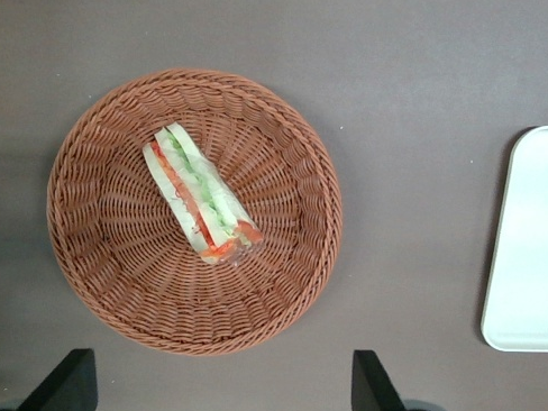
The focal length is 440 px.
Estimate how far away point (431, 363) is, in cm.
53.5
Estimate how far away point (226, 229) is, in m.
0.36
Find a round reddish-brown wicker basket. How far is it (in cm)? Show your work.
Position in the image: (112, 279)
Edges: (47, 212), (340, 212)
Apparent size = 340 − 47 = 293 px
Real size ≈ 28.9 cm
Distance = focal length × real size / apparent size = 440 × 28.9 / 293 = 43.4 cm
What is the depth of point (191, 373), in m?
0.54
